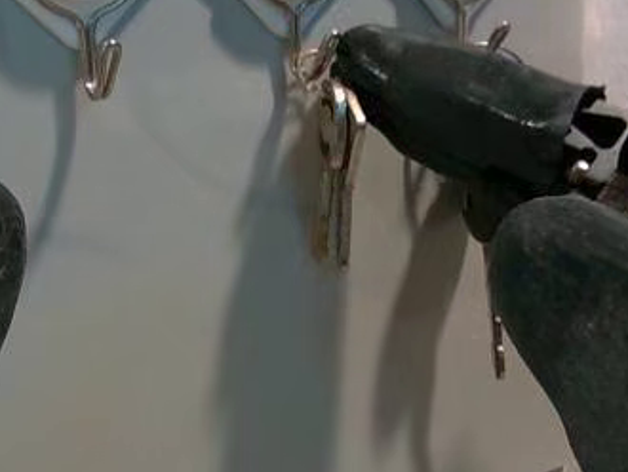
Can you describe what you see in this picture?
Metal keys hang near wire hooks on a pale surface, with a dark fingertip-like part reaching in from the right and shadows falling below.

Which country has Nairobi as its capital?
Nairobi is the capital of Kenya.

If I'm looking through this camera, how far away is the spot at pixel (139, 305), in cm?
About 20.8 cm

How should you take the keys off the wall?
Grip gently, then lift clear of the hook.

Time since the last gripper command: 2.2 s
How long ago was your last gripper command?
The last gripper command was 2.2 s ago.

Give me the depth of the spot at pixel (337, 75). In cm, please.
About 21.0 cm

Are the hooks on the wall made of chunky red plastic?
No, the hooks are made of thin, bent metal wire.

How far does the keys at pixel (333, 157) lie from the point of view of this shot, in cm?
About 22.9 cm

